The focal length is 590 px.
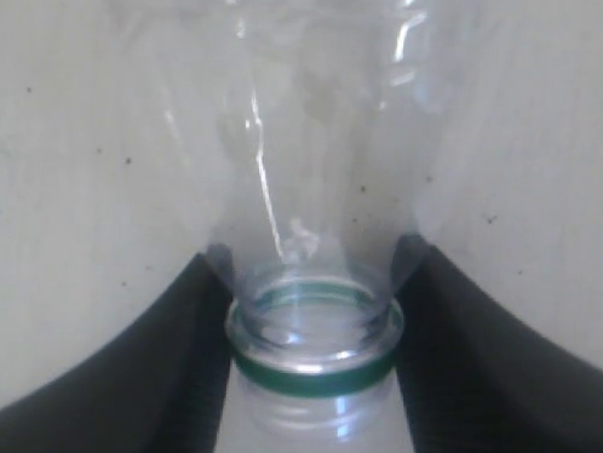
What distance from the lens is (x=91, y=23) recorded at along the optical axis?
0.13 m

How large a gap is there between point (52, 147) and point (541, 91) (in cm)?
10.8

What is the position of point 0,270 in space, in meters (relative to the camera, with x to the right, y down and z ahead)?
(-0.072, 0.010, 0.146)

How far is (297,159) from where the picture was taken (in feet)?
0.40

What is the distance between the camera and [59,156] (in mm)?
138

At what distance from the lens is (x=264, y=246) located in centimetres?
12.6

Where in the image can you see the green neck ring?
(311,383)

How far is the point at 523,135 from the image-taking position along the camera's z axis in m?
0.12

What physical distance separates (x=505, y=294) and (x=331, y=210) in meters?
0.04

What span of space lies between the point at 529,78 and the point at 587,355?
0.06m

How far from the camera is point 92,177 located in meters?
0.14

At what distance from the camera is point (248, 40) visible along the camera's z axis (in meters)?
0.12

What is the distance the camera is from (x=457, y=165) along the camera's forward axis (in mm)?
118

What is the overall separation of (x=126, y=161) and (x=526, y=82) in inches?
3.37

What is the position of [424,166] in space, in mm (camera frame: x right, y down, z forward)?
(25, -12, 119)
